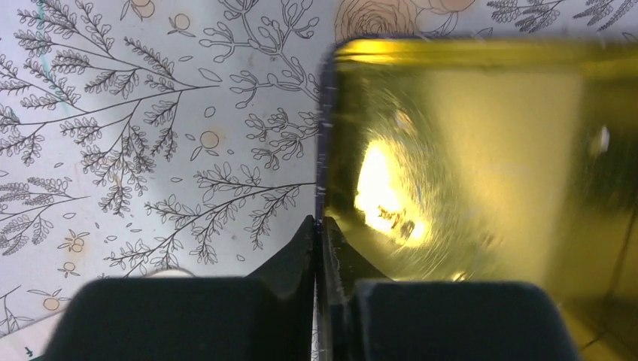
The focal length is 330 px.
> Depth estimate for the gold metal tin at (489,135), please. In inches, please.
Around 6.5 inches.
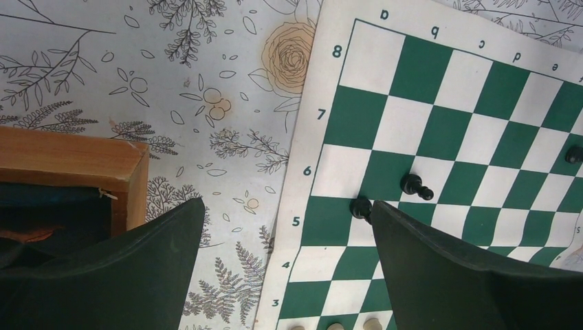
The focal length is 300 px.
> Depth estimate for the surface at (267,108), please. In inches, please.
Around 6.8 inches.
